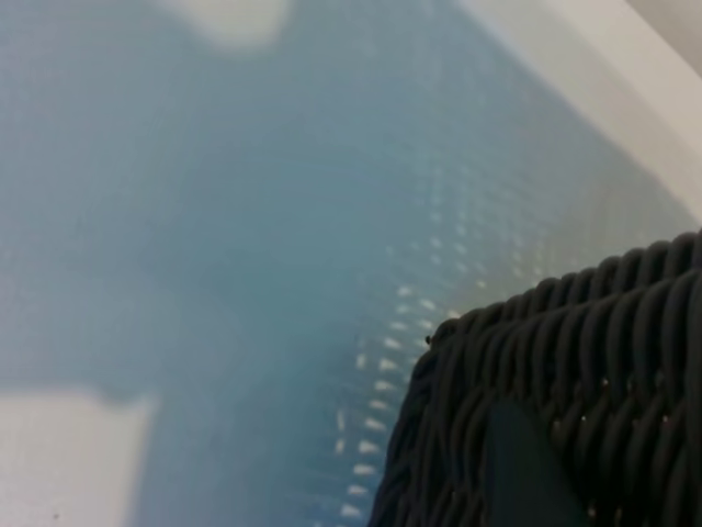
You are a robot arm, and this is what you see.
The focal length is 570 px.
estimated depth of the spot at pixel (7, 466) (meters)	0.15
